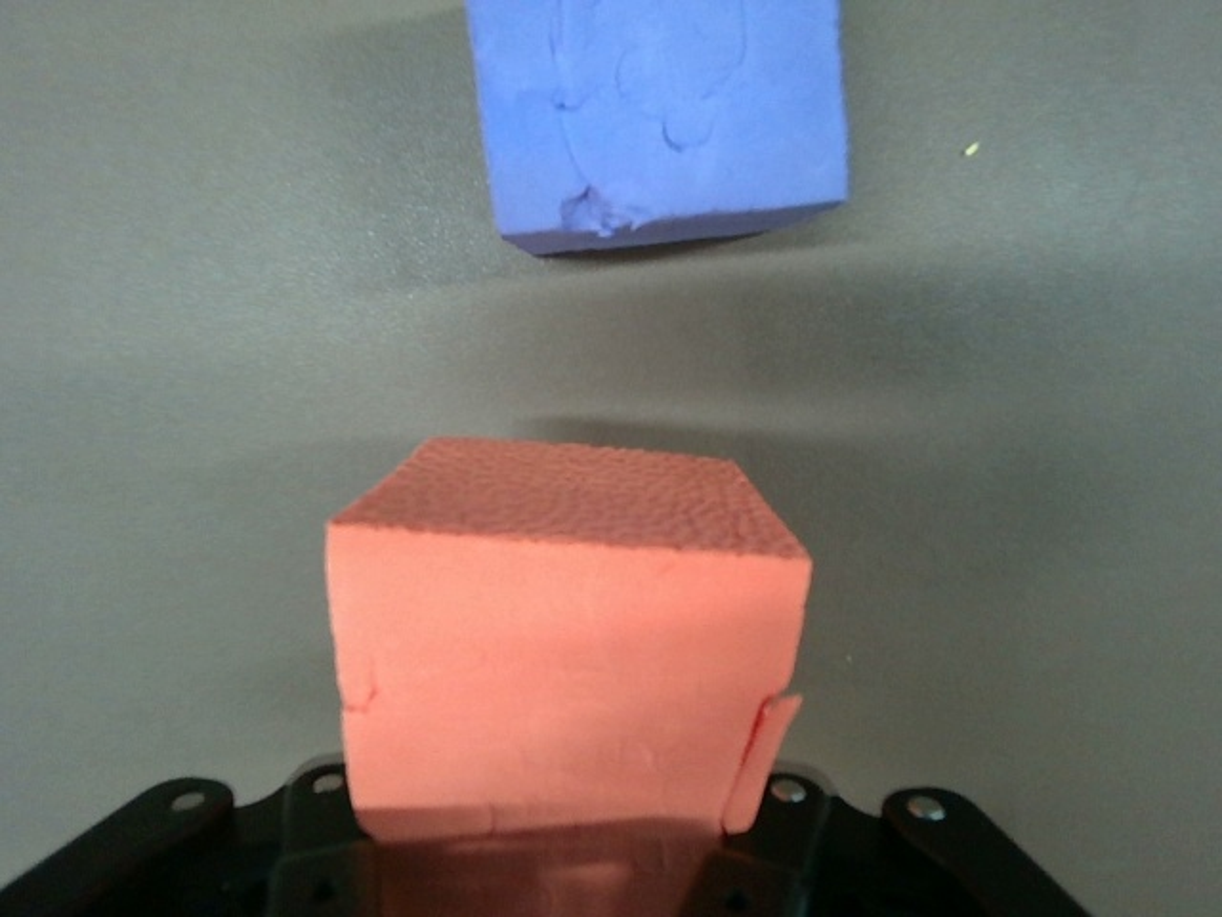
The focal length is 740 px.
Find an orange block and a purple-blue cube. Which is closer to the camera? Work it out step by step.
Orange block: at (566, 621), depth: about 9.5 cm
Purple-blue cube: at (646, 123), depth: about 12.5 cm
Compare the depths: 9.5 < 12.5
Closer to the camera: orange block
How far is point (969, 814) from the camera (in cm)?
10.4
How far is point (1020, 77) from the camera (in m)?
0.18
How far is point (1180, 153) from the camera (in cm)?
18.1
